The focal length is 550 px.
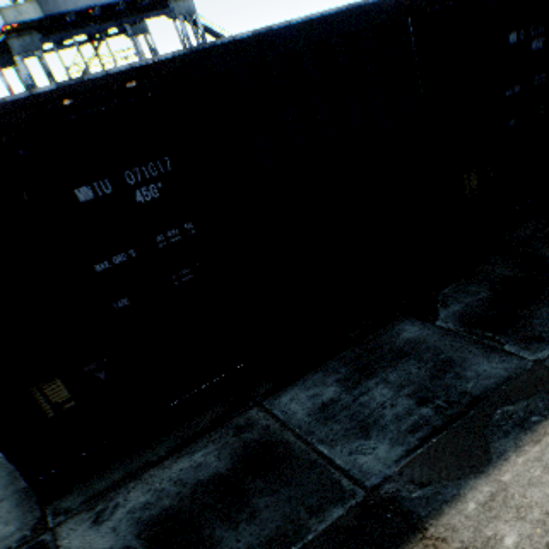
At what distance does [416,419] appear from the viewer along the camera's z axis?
4.43 metres

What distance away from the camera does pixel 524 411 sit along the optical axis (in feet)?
13.3

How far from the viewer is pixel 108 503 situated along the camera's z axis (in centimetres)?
486

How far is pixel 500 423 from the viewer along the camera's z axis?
4029 millimetres

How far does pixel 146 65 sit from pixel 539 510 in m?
4.48

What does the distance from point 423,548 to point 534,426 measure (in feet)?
4.53

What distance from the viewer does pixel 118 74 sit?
497 centimetres

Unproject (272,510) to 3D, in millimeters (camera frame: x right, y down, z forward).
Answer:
(-13, 1827, 4057)

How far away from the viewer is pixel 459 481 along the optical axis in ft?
11.9

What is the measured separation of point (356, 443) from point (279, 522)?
94cm

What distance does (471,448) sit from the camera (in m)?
3.89

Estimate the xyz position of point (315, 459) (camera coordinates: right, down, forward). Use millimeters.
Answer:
(347, 1560, 4430)

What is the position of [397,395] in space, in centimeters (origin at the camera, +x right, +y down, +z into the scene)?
(114, 113, 484)

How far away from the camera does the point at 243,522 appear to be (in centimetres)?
405

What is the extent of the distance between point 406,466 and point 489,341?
182cm

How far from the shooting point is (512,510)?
127 inches
